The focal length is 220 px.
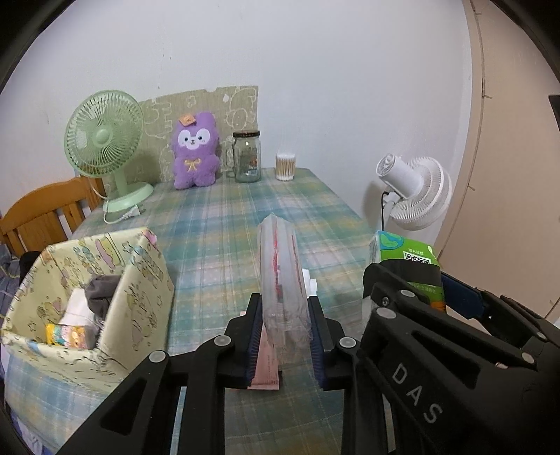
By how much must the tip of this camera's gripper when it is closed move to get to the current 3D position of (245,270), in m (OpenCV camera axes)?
(-0.051, 0.000, 0.162)

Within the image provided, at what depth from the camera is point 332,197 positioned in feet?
1.643

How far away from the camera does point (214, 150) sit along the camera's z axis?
0.539 m

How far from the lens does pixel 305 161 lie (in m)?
0.692

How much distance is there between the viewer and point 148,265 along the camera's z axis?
184mm

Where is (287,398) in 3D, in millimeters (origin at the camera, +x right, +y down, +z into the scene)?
(5, 137, 158)

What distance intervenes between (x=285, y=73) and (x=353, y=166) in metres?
0.417

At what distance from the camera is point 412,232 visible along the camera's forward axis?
3.416 feet

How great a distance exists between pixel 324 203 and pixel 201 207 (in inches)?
10.78

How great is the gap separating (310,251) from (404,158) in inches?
29.30

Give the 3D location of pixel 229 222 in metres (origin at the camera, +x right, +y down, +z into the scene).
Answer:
(-0.100, -0.043, 0.397)

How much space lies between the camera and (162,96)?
0.449 metres

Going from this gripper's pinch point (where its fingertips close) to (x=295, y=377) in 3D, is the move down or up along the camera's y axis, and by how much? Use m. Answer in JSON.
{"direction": "down", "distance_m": 0.089}

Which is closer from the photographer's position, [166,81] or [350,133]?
[166,81]

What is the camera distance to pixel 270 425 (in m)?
0.135

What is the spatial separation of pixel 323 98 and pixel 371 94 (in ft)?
0.631

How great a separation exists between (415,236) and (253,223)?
1054mm

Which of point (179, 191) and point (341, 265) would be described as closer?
point (341, 265)

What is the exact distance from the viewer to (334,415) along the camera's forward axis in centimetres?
14.1

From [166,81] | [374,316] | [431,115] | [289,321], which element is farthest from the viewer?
[431,115]

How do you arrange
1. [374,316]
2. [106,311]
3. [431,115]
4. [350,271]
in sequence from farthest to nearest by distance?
[431,115] > [350,271] > [106,311] > [374,316]

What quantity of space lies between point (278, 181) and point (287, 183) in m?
0.031

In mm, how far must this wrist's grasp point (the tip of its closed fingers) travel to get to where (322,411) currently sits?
118

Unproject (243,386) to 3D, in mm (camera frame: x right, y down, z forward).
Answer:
(-14, 49, 62)

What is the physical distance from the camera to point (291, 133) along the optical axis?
0.624m

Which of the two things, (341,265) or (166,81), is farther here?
(166,81)

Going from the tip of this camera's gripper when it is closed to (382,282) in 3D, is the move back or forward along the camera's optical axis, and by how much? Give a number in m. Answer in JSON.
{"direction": "back", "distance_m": 0.023}
